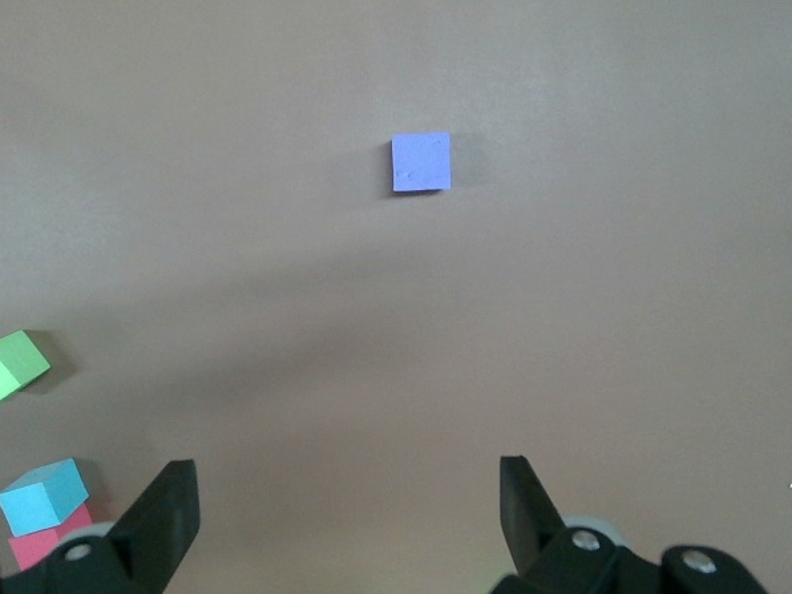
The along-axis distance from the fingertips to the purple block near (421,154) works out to 391 millimetres.
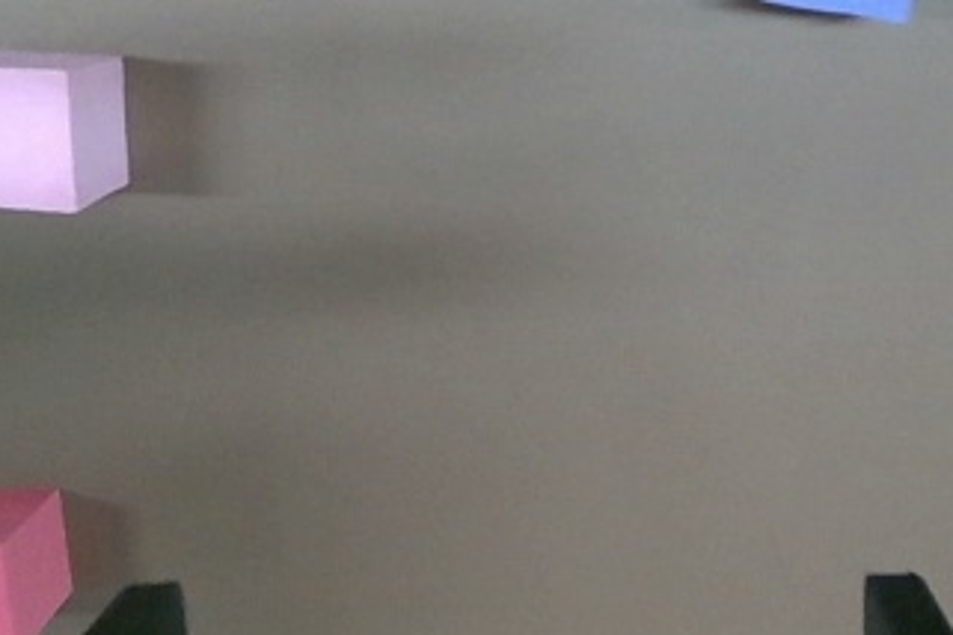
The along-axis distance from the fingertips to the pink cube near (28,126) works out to 333 millimetres.
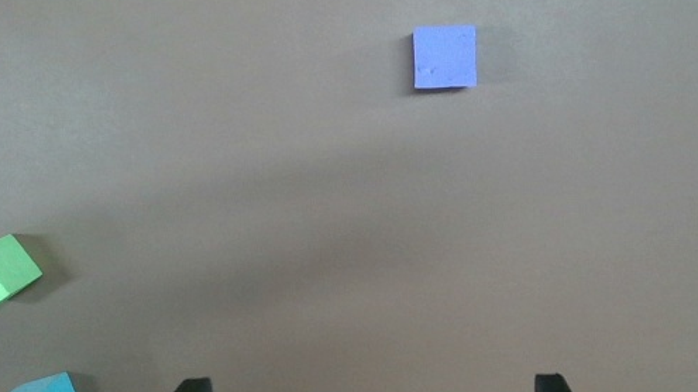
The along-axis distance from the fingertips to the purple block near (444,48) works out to 383 millimetres.
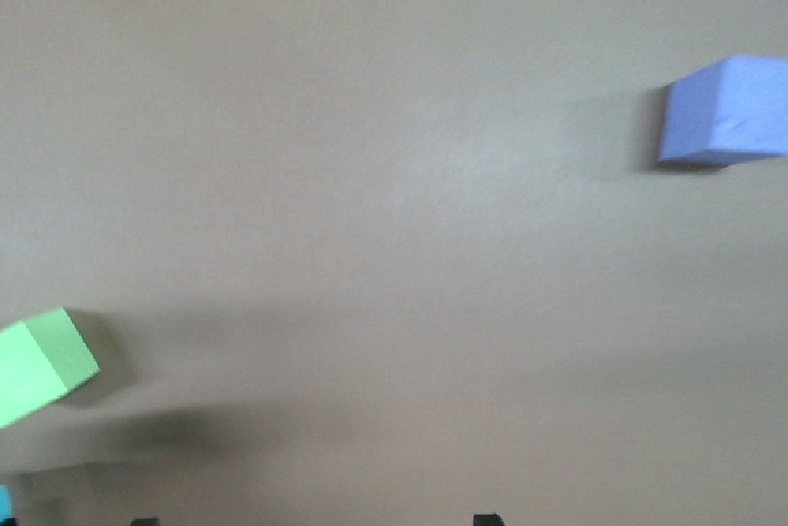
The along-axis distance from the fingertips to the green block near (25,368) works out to 215 millimetres.
